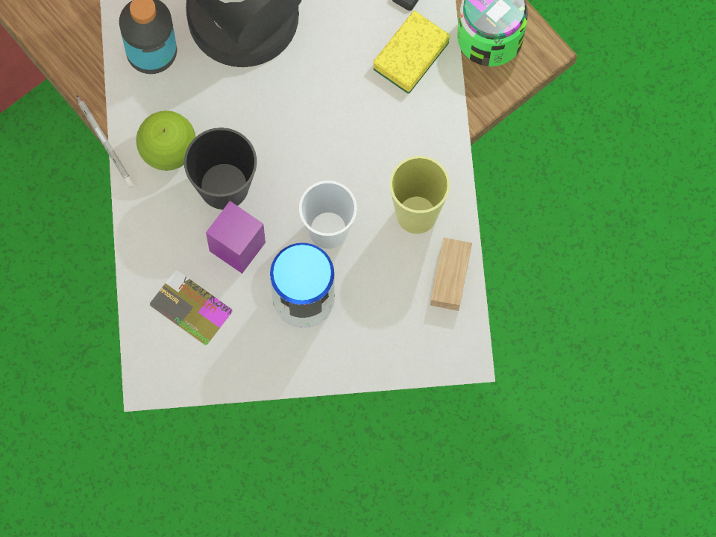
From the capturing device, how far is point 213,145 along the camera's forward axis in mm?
2801

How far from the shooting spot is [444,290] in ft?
9.134

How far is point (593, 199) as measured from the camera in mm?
3833

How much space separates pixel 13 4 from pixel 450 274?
642 mm

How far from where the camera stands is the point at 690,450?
3716 millimetres

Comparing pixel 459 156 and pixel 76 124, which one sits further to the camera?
pixel 76 124

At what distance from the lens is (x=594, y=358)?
3.758 metres

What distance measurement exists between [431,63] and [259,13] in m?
0.243

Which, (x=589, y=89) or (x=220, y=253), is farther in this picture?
(x=589, y=89)

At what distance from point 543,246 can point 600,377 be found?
23.4 centimetres

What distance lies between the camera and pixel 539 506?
12.104 ft

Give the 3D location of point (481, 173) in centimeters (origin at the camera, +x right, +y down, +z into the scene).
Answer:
(20.2, -15.5, 384.5)

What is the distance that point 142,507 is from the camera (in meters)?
3.685

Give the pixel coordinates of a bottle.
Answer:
(148, 36)

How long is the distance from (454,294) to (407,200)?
0.136 meters

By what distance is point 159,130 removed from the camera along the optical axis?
2794 millimetres

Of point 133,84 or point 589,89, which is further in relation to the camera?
point 589,89

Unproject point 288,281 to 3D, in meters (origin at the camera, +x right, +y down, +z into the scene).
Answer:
(-0.080, 0.015, 2.697)

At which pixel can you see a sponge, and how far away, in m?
(411, 51), 2.867 m
